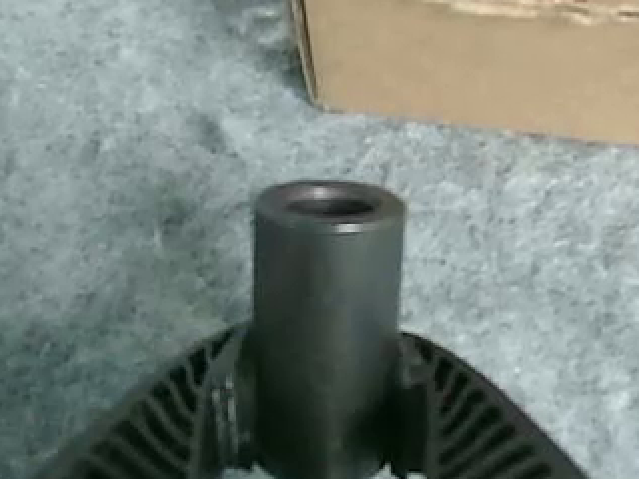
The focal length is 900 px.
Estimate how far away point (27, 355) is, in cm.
16.1
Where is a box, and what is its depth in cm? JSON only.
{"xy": [607, 71], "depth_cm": 15.2}
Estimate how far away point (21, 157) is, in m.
0.177
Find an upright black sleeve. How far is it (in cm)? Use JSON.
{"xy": [327, 321], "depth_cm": 10.5}
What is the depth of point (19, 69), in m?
0.186
